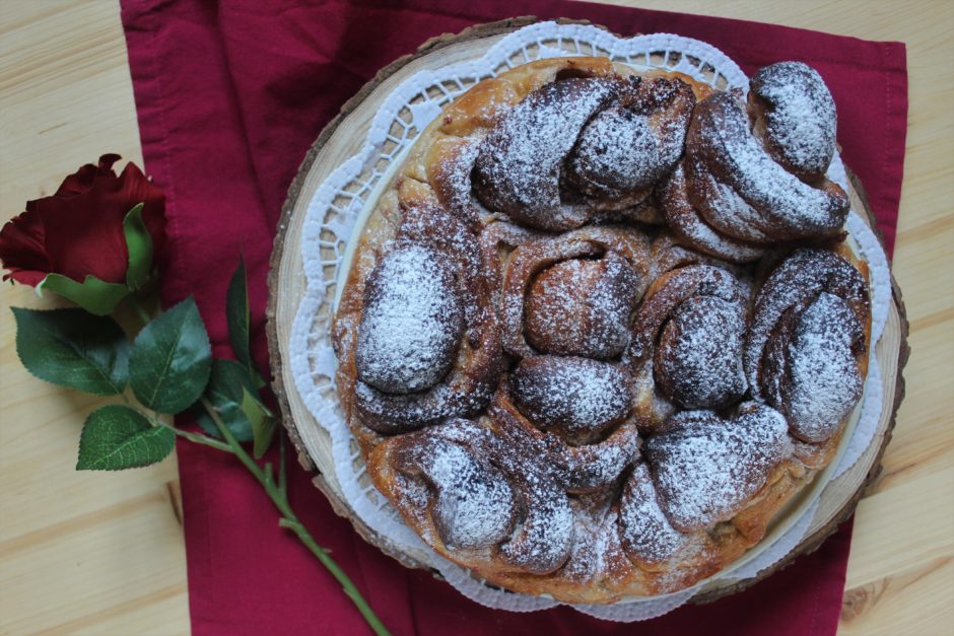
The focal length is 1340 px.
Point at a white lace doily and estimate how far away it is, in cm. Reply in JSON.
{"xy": [378, 172], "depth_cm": 69.9}
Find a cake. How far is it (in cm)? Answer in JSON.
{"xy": [605, 325], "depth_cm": 62.2}
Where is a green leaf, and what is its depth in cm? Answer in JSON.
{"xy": [241, 321], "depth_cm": 73.8}
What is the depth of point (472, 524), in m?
0.604
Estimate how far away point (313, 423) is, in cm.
70.7
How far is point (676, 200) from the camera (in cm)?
63.5
